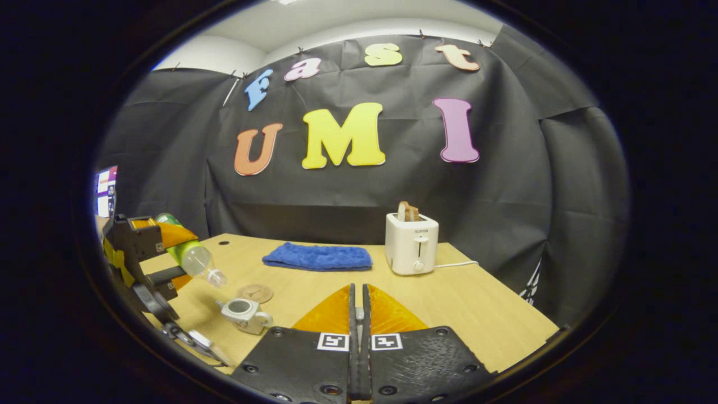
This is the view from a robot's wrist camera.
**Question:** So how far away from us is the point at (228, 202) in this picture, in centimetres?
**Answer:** about 82.8 cm

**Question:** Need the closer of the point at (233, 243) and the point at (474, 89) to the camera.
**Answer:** the point at (474, 89)

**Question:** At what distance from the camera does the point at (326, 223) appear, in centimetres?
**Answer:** about 71.9 cm

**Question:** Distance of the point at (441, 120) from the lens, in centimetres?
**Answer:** about 56.3 cm

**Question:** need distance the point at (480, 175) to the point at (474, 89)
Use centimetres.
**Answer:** about 44.9 cm

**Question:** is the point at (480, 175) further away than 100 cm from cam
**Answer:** no

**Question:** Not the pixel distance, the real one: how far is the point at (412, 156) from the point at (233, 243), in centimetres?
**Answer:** about 88.6 cm

